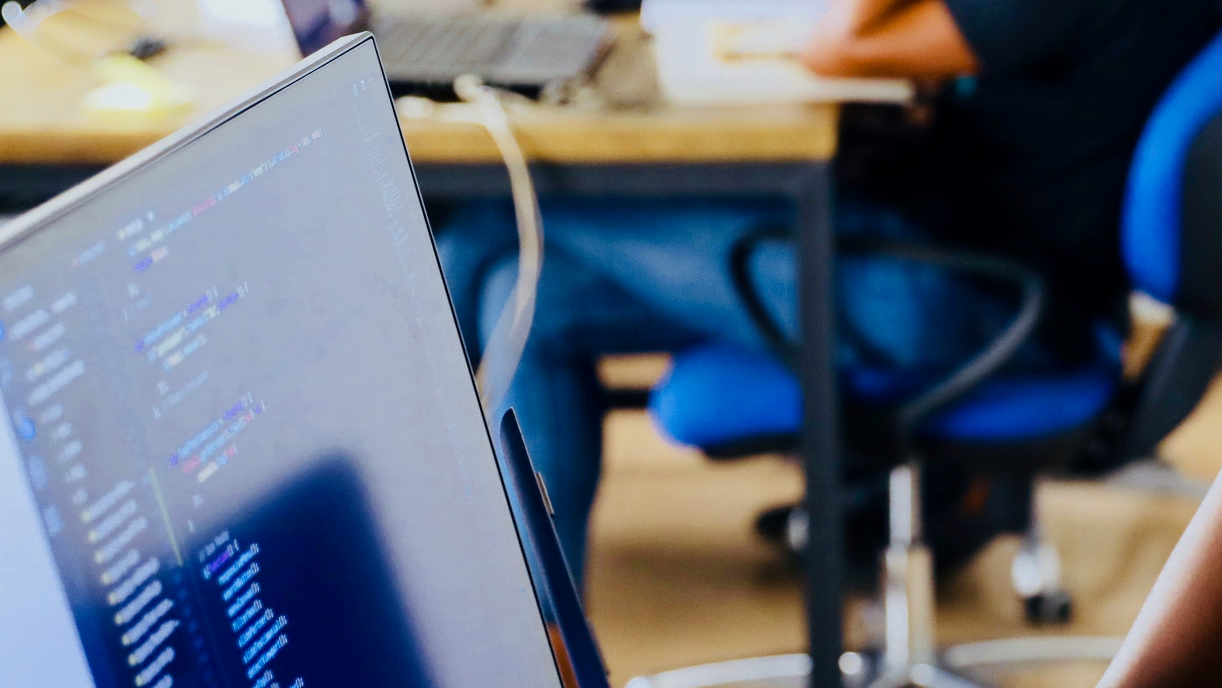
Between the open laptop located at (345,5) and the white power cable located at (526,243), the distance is 0.39m.
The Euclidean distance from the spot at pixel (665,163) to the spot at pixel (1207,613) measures 0.90m.
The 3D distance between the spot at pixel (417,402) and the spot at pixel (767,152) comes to 1.03m.
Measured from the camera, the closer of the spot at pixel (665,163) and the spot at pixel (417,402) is the spot at pixel (417,402).
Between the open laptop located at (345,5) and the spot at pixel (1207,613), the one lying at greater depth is the open laptop located at (345,5).
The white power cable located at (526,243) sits 2.59m from the camera.
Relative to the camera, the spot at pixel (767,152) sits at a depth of 2.52m.
